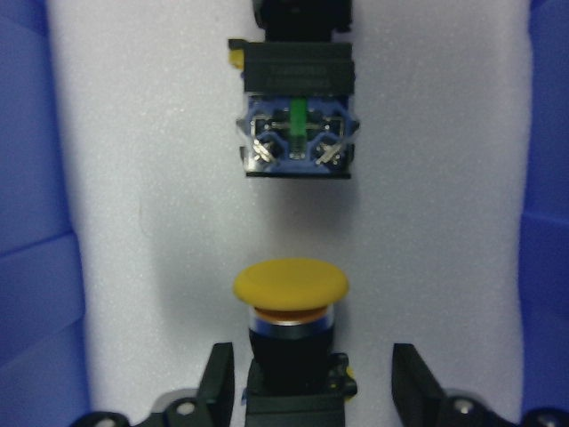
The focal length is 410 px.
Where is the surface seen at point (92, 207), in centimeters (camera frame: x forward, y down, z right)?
(15.7, -0.3, -7.4)

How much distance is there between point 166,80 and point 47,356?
105mm

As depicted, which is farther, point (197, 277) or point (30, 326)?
point (197, 277)

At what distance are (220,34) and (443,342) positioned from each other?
14.5 centimetres

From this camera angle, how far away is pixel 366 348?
164 millimetres

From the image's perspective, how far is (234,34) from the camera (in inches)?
5.86

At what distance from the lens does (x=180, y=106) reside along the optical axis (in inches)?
6.00

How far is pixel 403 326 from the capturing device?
16.2 centimetres

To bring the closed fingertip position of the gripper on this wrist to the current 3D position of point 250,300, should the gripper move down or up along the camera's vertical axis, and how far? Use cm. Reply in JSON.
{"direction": "up", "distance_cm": 3.0}

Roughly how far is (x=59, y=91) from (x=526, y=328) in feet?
0.647

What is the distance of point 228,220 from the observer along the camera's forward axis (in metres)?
0.158

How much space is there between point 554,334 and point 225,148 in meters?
0.133

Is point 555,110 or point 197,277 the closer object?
point 555,110

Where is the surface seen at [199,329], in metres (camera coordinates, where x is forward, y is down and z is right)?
(0.164, 0.045, -0.035)

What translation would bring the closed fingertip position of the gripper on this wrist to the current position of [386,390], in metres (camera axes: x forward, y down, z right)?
(0.006, 0.013, 0.028)

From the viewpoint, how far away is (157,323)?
0.163 metres

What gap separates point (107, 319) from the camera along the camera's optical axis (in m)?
0.163

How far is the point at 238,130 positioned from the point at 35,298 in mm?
86

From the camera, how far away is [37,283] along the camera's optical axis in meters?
0.135

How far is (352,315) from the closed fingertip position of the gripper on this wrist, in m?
0.023

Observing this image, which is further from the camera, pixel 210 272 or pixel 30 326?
pixel 210 272

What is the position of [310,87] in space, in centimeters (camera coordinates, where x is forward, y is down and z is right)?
(12.0, -3.7, 0.7)

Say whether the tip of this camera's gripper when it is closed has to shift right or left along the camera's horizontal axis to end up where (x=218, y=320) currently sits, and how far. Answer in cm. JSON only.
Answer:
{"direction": "left", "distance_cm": 4.0}

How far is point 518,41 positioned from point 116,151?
15.2 centimetres

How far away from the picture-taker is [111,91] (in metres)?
0.152
